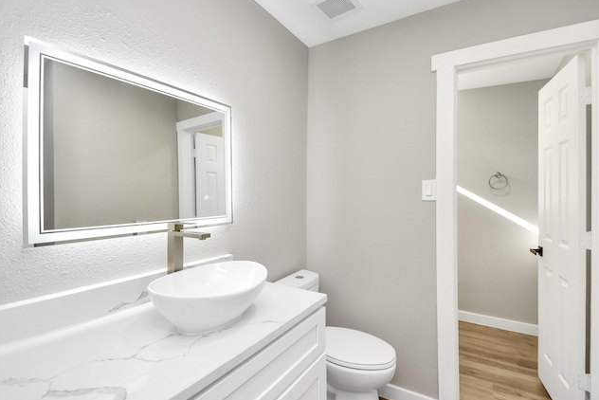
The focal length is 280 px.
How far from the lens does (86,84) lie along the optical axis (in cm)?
94

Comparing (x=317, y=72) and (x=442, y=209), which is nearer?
(x=442, y=209)

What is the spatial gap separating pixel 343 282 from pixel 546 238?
133 centimetres

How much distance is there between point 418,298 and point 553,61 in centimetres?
222

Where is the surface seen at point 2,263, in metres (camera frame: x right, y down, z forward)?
(-0.80, 0.17, 0.77)

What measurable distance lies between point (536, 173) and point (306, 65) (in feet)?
7.68

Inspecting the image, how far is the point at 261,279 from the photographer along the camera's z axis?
95cm

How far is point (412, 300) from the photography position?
1.71 meters

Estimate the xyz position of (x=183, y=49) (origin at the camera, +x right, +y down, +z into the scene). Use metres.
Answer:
(-0.50, -0.64, 1.21)

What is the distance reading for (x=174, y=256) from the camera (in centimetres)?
113

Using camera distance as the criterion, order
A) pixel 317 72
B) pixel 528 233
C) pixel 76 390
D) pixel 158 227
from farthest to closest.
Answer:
pixel 528 233 → pixel 317 72 → pixel 158 227 → pixel 76 390

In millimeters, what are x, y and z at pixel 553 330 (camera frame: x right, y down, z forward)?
(1536, 787, 1704)

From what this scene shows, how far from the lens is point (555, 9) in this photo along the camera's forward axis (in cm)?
138

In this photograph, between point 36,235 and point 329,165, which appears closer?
point 36,235

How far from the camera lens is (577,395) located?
143 centimetres

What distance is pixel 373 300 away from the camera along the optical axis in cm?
184

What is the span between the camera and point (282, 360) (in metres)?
0.90

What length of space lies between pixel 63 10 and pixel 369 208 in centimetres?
166

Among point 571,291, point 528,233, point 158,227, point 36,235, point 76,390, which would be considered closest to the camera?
point 76,390

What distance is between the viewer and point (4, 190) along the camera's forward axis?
0.77 meters

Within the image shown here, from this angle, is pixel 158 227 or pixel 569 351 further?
pixel 569 351

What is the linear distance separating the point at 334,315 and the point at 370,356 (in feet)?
1.84

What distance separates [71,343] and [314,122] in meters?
1.76
